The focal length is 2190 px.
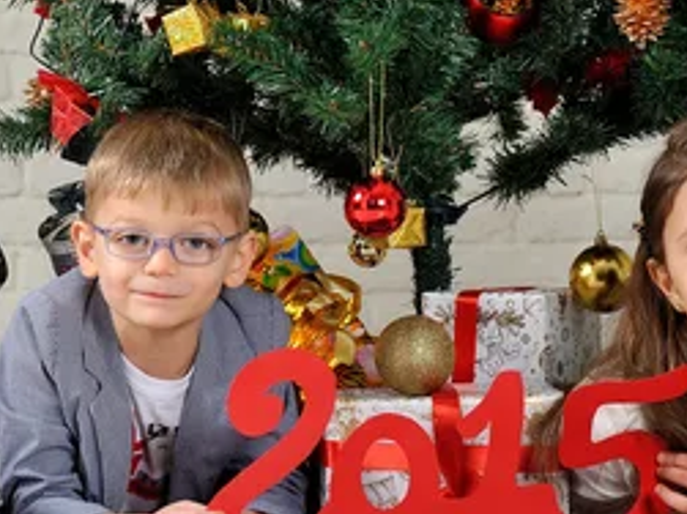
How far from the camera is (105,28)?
2470 millimetres

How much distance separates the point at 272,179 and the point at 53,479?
1881 millimetres

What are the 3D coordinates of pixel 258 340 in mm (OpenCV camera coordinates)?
(-90, 88, 2322)

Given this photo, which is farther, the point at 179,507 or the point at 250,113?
the point at 250,113

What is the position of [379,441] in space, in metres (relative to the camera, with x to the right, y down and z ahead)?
(0.04, 0.19, 2.31)

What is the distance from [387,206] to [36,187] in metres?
1.82

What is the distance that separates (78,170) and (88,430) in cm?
182

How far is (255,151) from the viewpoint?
264cm

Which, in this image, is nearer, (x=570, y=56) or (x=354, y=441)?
(x=354, y=441)

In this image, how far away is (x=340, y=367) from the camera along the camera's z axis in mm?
2482

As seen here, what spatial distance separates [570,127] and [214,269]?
537mm

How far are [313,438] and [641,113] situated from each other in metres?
0.67

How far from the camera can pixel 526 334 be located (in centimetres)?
247

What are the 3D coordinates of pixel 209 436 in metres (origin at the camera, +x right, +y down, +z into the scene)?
(-0.14, 0.18, 2.26)

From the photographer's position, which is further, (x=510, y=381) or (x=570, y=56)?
(x=570, y=56)

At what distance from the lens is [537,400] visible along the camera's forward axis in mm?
2333

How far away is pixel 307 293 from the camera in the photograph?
98.6 inches

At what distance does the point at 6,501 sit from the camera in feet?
7.35

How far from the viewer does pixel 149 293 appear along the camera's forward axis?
219 centimetres

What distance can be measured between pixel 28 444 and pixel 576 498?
0.59m

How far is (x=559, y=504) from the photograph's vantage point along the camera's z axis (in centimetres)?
228
